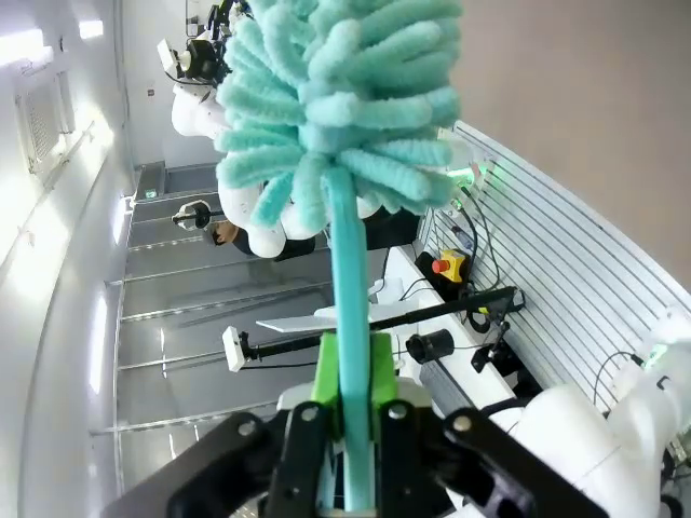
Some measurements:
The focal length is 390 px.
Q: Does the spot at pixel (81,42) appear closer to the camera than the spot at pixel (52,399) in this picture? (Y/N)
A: N.
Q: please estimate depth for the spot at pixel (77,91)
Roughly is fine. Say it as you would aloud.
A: Two hundred fifty-six centimetres.
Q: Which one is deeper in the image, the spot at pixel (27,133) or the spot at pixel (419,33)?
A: The spot at pixel (27,133).
